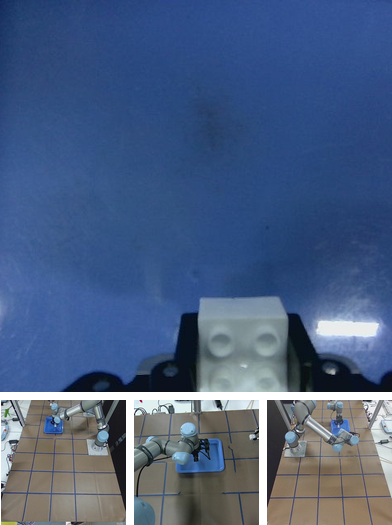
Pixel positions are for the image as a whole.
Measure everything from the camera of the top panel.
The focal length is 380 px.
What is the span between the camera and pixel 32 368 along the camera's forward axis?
18.4 centimetres

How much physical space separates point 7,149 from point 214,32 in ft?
0.357

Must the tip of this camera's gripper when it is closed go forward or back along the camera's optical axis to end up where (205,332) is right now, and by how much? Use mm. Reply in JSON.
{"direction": "back", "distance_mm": 25}

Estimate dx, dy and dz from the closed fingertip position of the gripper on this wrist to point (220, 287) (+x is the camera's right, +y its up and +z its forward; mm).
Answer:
(-9, 16, 16)

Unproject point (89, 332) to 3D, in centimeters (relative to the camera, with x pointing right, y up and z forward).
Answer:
(-5.0, -6.5, 18.1)

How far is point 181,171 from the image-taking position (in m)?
0.174

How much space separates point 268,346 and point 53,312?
0.105 meters

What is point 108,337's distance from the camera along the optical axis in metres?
0.181

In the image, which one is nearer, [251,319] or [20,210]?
[251,319]

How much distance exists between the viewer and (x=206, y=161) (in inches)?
6.81

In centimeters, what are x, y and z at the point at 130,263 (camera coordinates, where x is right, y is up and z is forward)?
(-3.1, -3.2, 17.8)

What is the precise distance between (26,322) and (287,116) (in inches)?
6.10

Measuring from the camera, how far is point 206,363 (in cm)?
13.2

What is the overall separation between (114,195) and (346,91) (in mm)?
115

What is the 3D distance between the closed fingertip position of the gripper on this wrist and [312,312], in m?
0.037

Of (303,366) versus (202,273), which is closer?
(303,366)

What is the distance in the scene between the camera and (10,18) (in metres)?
0.176

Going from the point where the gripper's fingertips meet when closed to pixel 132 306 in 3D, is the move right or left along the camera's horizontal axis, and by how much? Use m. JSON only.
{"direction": "left", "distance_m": 0.050}

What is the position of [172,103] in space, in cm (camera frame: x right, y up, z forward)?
(-1.1, 4.2, 17.3)

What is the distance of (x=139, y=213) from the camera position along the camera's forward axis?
176mm

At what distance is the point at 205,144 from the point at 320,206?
2.34 inches

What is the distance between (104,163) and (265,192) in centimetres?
7.5

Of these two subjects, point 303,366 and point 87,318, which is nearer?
point 303,366

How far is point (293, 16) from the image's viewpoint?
0.167 metres

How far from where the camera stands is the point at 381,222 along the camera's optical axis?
16.9cm
